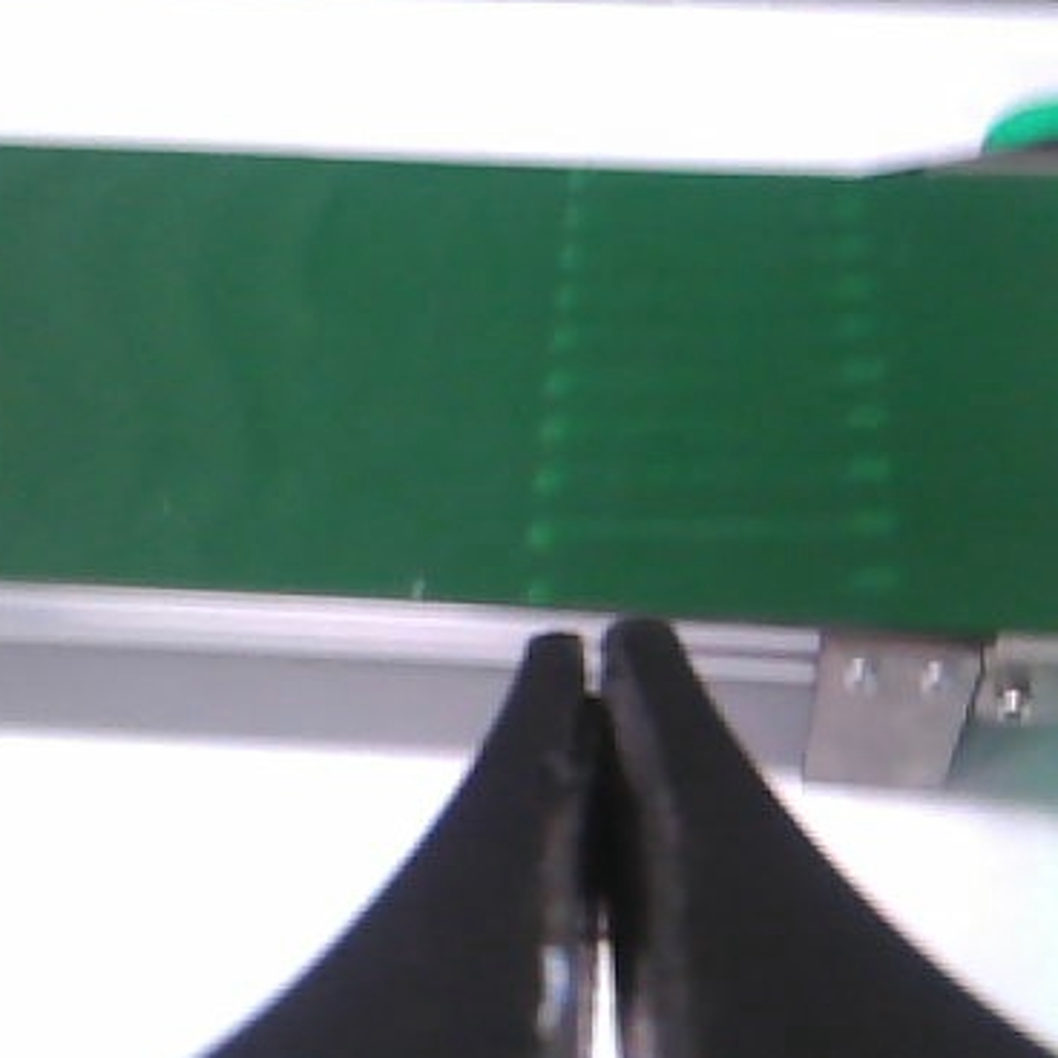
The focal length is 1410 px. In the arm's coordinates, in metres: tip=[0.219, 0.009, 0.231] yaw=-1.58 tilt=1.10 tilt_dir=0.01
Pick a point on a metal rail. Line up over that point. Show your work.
Metal rail: at (116, 619)
Spot straight below the gripper: below the picture
Error right in the picture ~ -0.117 m
Error up in the picture ~ 0.114 m
Picture right, in the arm's axes = (cos(yaw), sin(yaw)) = (cos(-1.58), sin(-1.58)) = (-0.009, -1.000)
Picture up, in the arm's axes = (-sin(yaw), cos(yaw)) = (1.000, -0.009)
Move = error right * picture right + error up * picture up = -0.117 * (-0.009, -1.000) + 0.114 * (1.000, -0.009) = (0.115, 0.116) m
New position = tip + move = (0.219, 0.009) + (0.115, 0.116) = (0.334, 0.125) m
Length of the move = sqrt(0.115**2 + 0.116**2) = 0.163 m
Lined up before moving (within 0.02 m)? 0.163 >= 0.02, so no
